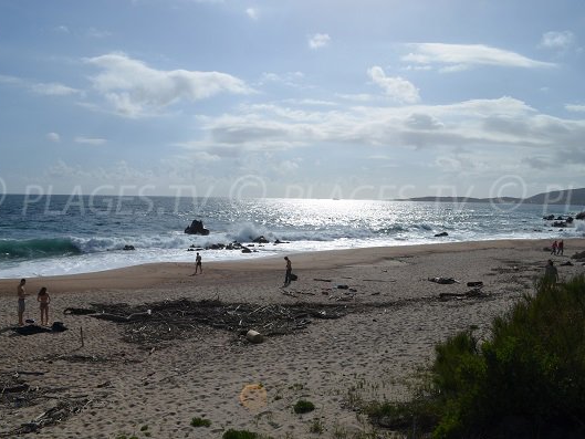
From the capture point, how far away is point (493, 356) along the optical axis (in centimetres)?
599

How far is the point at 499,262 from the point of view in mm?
33037

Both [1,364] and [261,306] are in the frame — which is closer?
[1,364]

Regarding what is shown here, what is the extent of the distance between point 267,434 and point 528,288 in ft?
53.6

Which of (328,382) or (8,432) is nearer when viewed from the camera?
(8,432)

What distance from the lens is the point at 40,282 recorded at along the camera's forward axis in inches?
951

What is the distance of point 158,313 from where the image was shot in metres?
16.8

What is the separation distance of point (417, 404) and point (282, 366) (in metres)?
4.04

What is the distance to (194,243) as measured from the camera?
46988mm

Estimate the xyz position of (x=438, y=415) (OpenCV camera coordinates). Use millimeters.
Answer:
(1908, 2562, 6982)

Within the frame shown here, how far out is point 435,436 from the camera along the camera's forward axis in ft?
20.2

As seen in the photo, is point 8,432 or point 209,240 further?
point 209,240

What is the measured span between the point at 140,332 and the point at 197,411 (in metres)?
6.65

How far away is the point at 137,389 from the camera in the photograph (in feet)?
33.1

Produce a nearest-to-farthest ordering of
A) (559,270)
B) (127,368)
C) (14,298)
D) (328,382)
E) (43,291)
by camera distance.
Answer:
(328,382)
(127,368)
(43,291)
(14,298)
(559,270)

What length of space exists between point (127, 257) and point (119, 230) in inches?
959

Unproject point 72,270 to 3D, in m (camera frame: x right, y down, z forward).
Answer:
(-12.56, 2.91, 29.94)

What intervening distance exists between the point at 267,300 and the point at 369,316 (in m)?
4.42

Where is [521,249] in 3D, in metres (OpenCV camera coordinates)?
(18.24, 2.39, 42.70)

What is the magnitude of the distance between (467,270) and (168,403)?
23.1 meters

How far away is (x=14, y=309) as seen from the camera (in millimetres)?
17668

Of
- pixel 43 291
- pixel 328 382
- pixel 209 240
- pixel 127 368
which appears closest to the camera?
pixel 328 382

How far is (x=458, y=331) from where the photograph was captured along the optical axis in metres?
13.1
